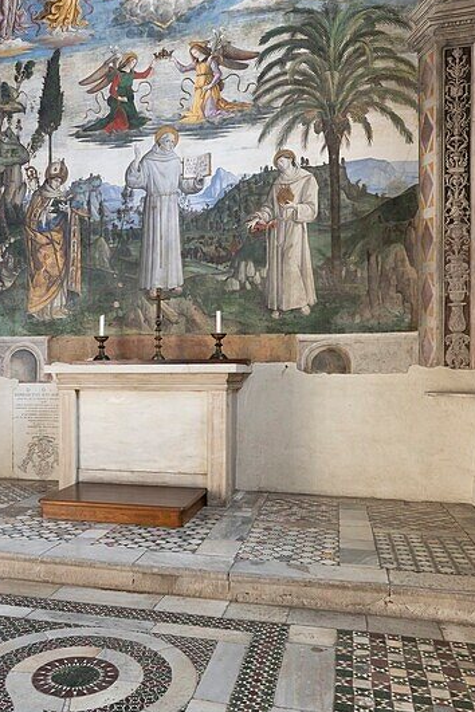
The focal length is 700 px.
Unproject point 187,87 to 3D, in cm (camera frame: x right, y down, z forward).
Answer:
(-61, -326, 817)

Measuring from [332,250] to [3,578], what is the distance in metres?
4.88

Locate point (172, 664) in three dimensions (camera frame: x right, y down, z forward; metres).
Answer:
(-0.37, 1.64, 3.90)

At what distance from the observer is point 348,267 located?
314 inches

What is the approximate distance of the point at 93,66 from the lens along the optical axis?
8.39m

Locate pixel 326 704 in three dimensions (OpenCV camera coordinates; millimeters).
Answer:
(394, 1635, 3574)

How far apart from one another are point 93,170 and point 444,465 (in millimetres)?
5262

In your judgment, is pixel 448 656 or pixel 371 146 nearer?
pixel 448 656

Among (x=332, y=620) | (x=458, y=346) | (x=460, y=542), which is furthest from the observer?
(x=458, y=346)

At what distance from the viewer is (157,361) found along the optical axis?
7595 mm

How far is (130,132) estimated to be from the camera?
27.3ft

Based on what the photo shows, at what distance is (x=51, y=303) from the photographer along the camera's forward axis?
8.56 meters

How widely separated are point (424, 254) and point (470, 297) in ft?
2.10

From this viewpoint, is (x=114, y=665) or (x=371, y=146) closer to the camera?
(x=114, y=665)

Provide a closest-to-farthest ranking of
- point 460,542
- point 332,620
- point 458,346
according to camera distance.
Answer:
point 332,620
point 460,542
point 458,346

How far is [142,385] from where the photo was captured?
7.08 metres

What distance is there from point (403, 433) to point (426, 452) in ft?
0.95

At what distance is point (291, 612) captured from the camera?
4.78 m

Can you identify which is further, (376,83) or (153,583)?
(376,83)

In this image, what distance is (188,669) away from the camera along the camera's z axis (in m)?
3.85

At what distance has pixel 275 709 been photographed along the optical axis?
3.49 meters

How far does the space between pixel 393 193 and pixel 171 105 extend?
2.82 metres

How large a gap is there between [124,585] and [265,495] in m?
3.02
